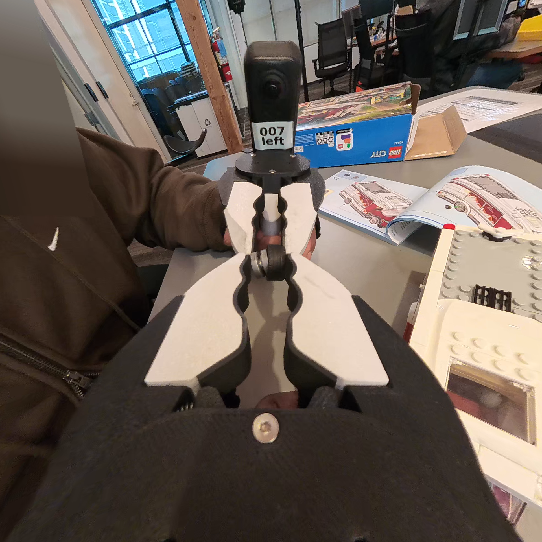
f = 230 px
[request] Assess if the surface at x=208, y=44 is at a larger distance from the camera than the surface at x=143, y=62.
[reply] No.
[request] Which is closer to where the photo was taken from, the surface at x=80, y=329 or the surface at x=83, y=93?
[reply] The surface at x=80, y=329.
[request] Nearer to camera: the surface at x=529, y=2, or the surface at x=305, y=234?
[reply] The surface at x=305, y=234.
[request] How far is the surface at x=249, y=78 from me, looking through this camera in meters?
[reply] ~0.18 metres.
